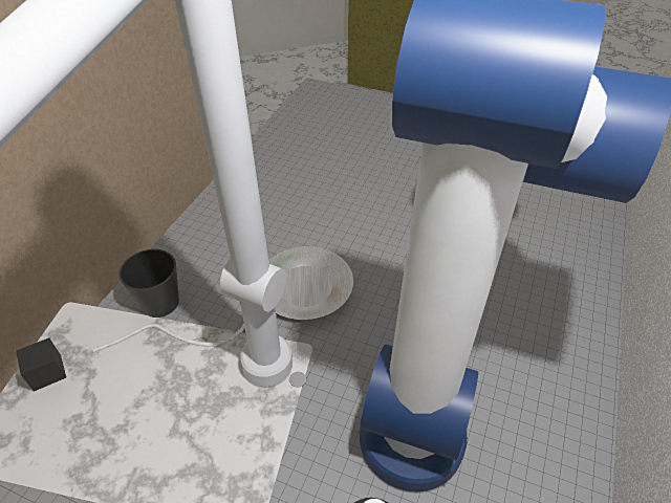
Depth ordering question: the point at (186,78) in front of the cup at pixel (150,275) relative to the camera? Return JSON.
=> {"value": false}
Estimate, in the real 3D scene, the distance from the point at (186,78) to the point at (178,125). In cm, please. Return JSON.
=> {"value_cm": 12.4}
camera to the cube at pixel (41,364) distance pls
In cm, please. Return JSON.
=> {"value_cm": 77.3}
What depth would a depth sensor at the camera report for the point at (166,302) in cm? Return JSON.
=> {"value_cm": 86.5}
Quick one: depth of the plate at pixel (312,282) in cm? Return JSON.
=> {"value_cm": 93.6}
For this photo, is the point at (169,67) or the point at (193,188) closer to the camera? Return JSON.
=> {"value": "point at (169,67)"}
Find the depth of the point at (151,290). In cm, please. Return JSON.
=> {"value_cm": 82.4}
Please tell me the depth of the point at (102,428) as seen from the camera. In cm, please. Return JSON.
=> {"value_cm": 75.5}
